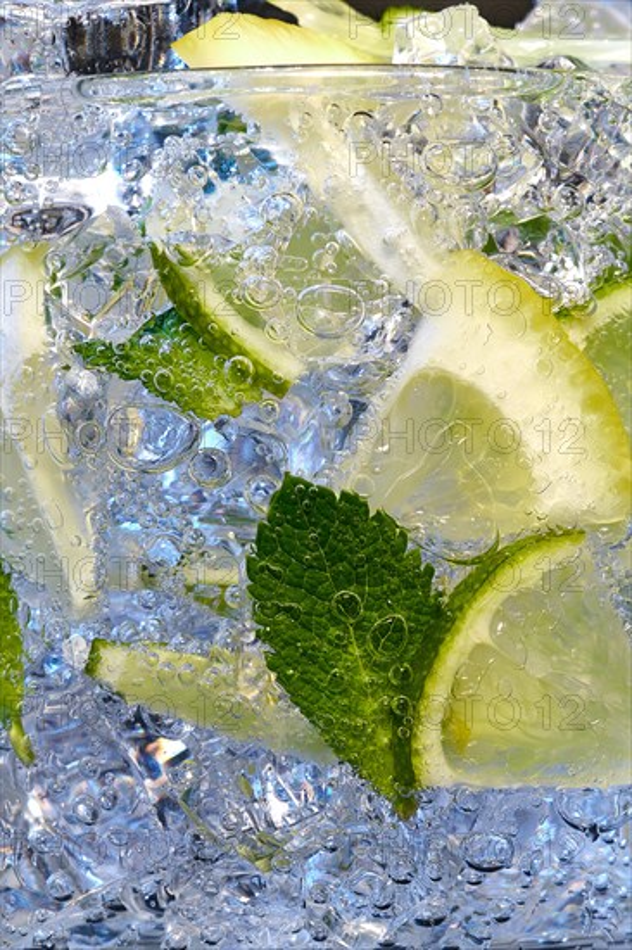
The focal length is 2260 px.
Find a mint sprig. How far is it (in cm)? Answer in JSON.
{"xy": [347, 624], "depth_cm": 31.4}
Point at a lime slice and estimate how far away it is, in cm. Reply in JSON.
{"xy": [209, 693], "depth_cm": 32.1}
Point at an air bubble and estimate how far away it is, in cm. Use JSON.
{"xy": [330, 310], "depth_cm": 31.6}
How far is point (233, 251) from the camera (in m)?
0.316
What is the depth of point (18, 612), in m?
0.329
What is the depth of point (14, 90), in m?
0.325
